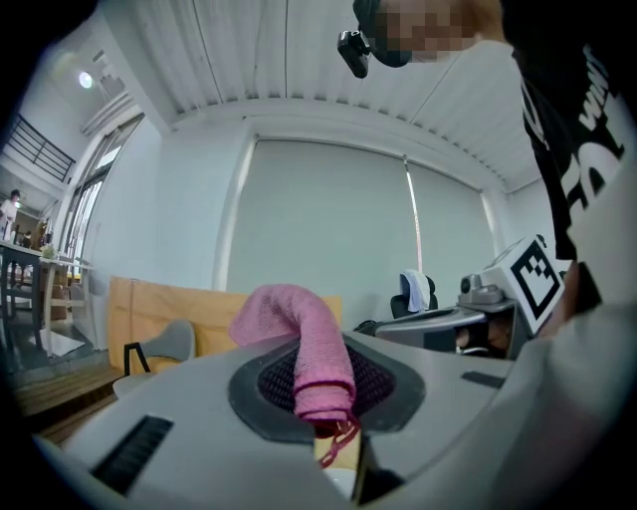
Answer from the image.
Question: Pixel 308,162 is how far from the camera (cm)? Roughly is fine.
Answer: 138

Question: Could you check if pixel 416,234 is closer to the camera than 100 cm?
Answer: no

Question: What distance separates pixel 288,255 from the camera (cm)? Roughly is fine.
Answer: 119

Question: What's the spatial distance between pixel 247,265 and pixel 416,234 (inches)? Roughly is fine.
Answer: 65

